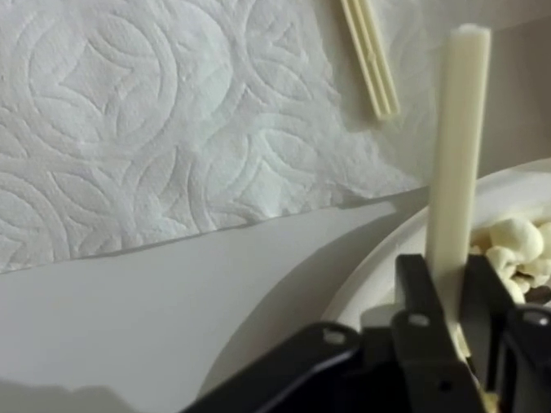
> Estimate the camera's range to the popcorn at (519, 239). (Unit: metres) Tell me briefly.
Somewhere near 0.194 meters.
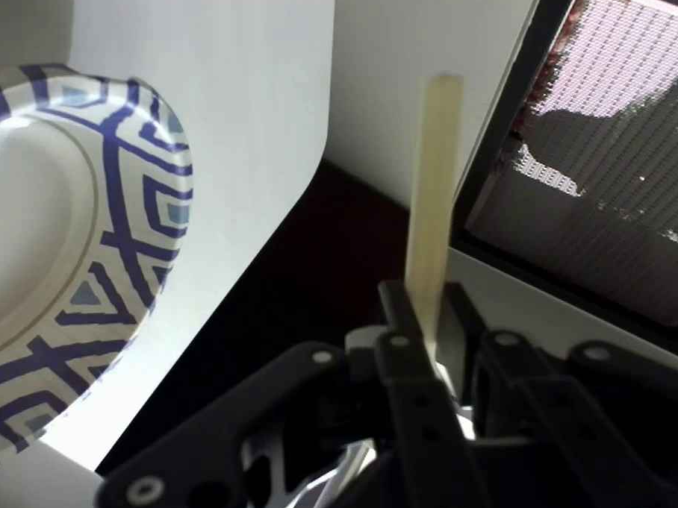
> Estimate the camera's range to the white spoon at (434, 182). (Unit: metres) Tell me briefly.
Somewhere near 0.145 meters.
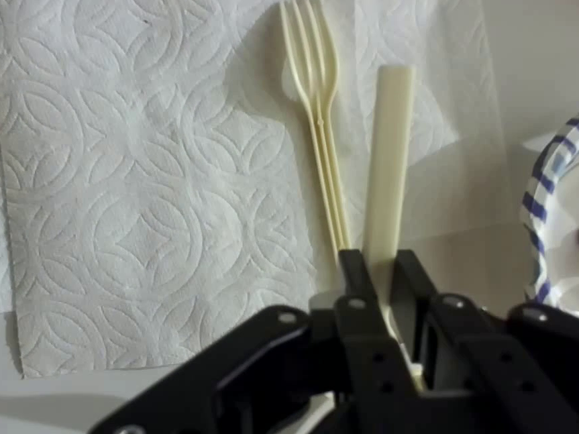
> Estimate the camera's range to the fork at (323, 125). (Unit: metres) Tell me briefly.
Somewhere near 0.247 meters.
